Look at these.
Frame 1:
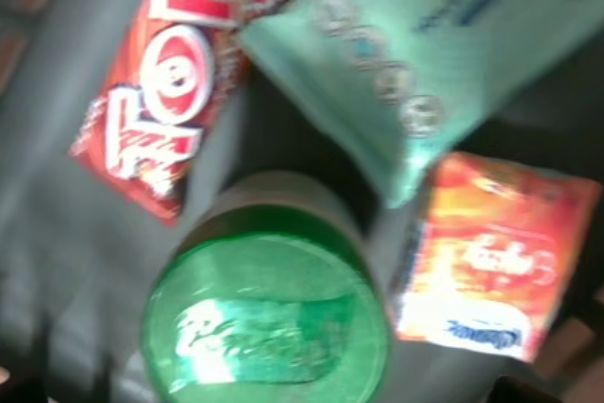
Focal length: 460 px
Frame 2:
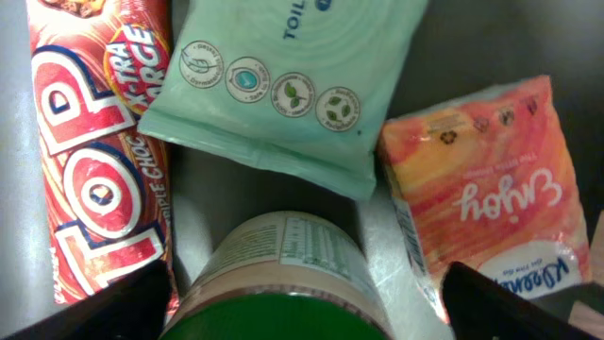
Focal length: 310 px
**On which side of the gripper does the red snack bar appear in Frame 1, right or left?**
left

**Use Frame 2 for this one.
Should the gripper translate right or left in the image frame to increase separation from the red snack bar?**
right

